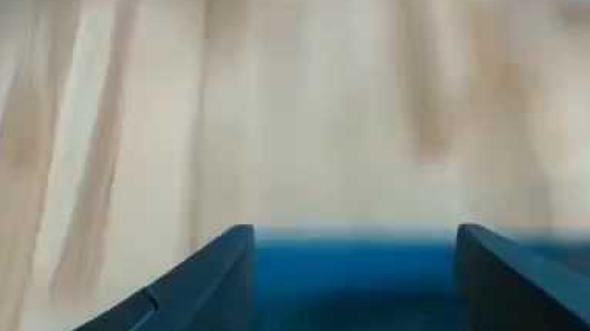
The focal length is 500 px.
**Question:** Looking at this photo, what's the depth of the surface at (528, 31)?
**Answer:** Around 0.341 m.

**Question:** does the surface at (558, 129) exceed 0.65 m in distance from the camera
Answer yes or no.
**Answer:** No.

**Question:** How far does the surface at (392, 16) lie from the point of view of this shot?
**Answer:** Around 0.356 m.

**Question:** What is the distance between the camera and the surface at (578, 96)?
**Answer:** Around 0.319 m.

**Question:** What's the z-distance of the surface at (158, 99) from the camera?
**Answer:** Around 0.346 m.

**Question:** Check whether the distance from the camera to the surface at (243, 195) exceeds 0.2 m. Answer yes or no.
**Answer:** Yes.

